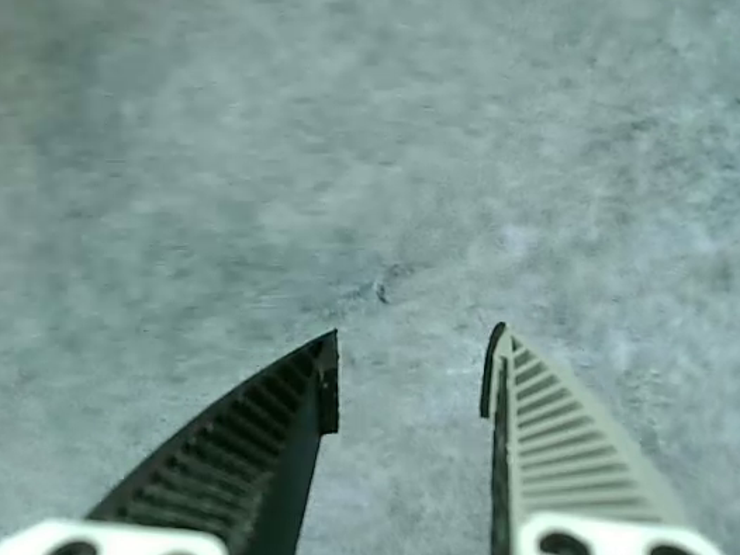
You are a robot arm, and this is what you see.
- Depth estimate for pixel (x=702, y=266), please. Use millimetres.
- About 151 mm.
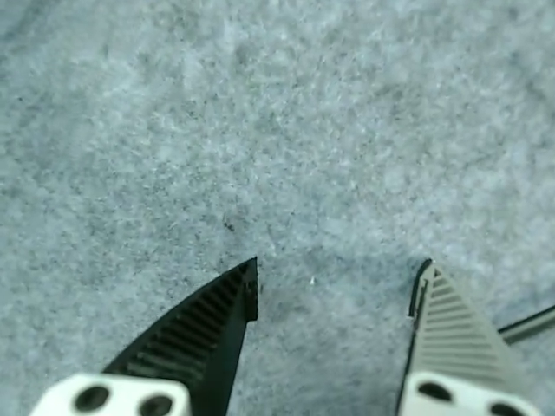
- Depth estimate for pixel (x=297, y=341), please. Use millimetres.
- About 150 mm.
